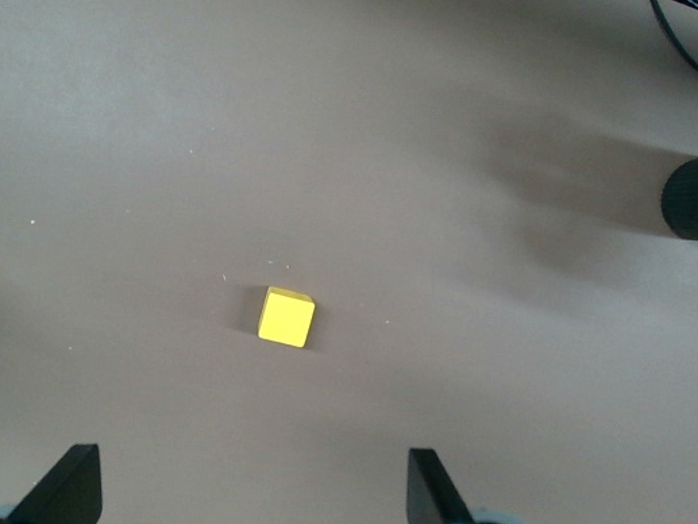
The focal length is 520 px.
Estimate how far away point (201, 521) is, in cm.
62.5
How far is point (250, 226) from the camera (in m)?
0.585
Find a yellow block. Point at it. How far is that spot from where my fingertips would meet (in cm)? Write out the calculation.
Where the fingertips would meet: pixel (259, 461), depth ≈ 16.4 cm
Yellow block: pixel (288, 309), depth ≈ 54.8 cm
Ahead = object depth − fingertip depth = 54.8 − 16.4 = 38.4 cm
Right of the fingertips ≈ 0.5 cm
Down from the fingertips ≈ -1.9 cm
Straight-line distance = √(ahead² + right² + down²) = √(38.4² + 0.5² + (-1.9)²) = 38.5 cm
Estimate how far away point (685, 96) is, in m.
0.589
